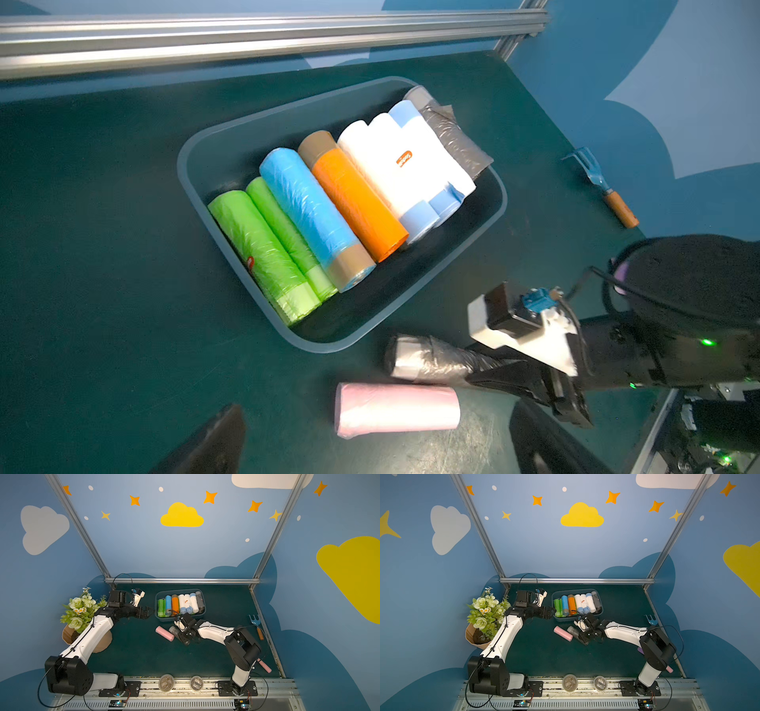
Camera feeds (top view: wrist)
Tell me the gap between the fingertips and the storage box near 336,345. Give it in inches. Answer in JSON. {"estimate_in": 5.6}
